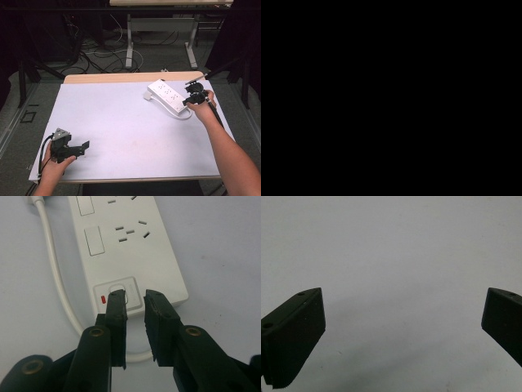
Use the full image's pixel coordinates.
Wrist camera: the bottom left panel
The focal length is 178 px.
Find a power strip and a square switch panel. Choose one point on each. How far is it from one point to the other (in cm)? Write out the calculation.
Power strip: at (126, 249), depth: about 16.3 cm
Square switch panel: at (133, 292), depth: about 15.3 cm
Gap in the image plane: about 4.0 cm
Depth gap = 16.3 - 15.3 = 1.0 cm
Straight-line distance = sqrt(gap in the image plane^2 + depth gap^2) = sqrt(4.0^2 + 1.0^2) = 4.1 cm
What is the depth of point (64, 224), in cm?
19.7
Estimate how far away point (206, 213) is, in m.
0.20
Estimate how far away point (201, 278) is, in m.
0.18
